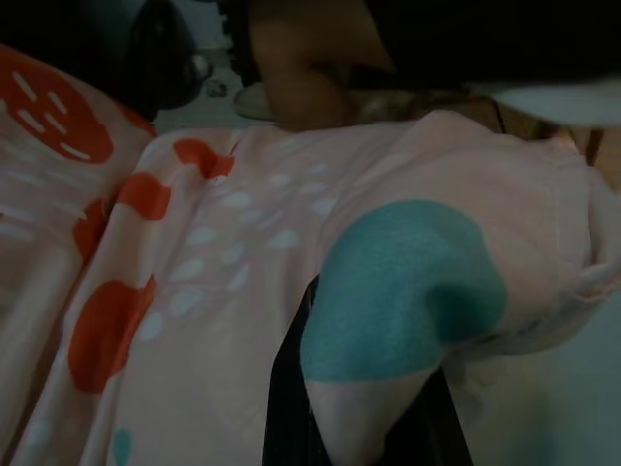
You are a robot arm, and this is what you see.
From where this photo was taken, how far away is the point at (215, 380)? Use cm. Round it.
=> 11 cm
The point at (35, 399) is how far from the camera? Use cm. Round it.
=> 13 cm
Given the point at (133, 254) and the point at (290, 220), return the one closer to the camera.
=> the point at (290, 220)
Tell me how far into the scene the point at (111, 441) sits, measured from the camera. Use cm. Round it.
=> 12 cm
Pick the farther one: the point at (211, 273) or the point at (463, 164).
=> the point at (211, 273)
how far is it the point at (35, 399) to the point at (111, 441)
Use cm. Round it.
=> 3 cm
